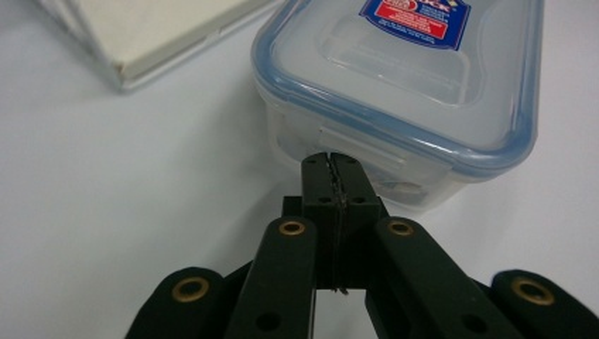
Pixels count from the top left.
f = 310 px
1. Tell me the distance from the camera to the surface at (279, 213).
0.126 metres
2. Give me the range from the camera to the surface at (153, 238).
0.118 metres
3. The surface at (423, 164) and the surface at (153, 238): distance?
0.102 metres
4. For this image, determine the depth of the surface at (423, 164).
0.094 metres
5. Depth of the surface at (327, 271) from the viewer?
0.077 metres
6. Looking at this photo, what's the depth of the surface at (116, 100)?
0.149 metres
7. Please tell me the depth of the surface at (157, 86) as seen from the camera.
0.155 metres
